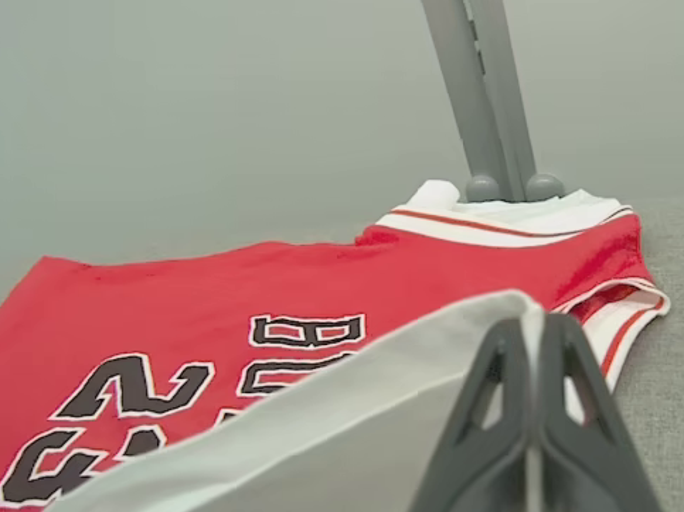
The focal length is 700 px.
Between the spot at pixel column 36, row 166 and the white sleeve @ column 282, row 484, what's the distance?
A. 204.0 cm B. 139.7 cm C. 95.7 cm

C

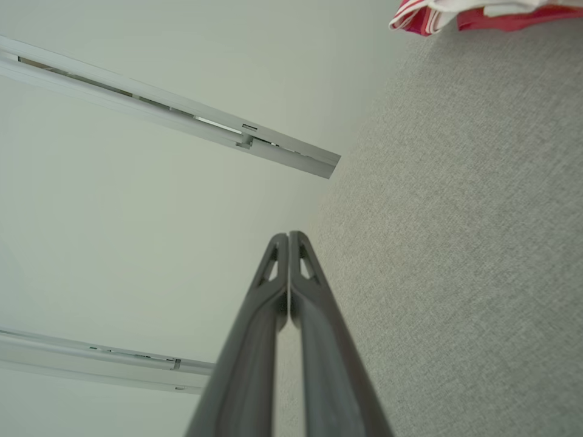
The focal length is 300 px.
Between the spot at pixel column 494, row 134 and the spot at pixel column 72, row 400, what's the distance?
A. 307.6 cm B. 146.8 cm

B

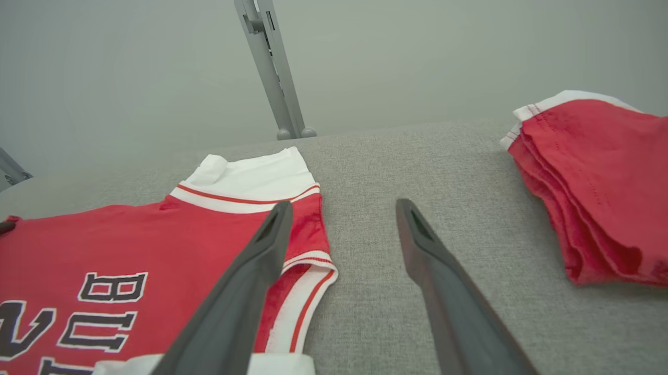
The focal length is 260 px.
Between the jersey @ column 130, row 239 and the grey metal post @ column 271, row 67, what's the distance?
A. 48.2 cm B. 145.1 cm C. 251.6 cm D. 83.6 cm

A

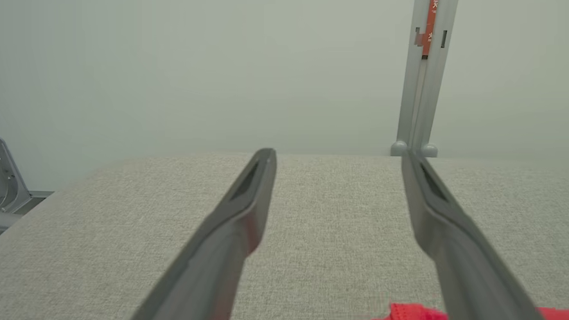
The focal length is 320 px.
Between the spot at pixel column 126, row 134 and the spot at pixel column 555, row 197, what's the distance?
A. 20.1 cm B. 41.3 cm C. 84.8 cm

C

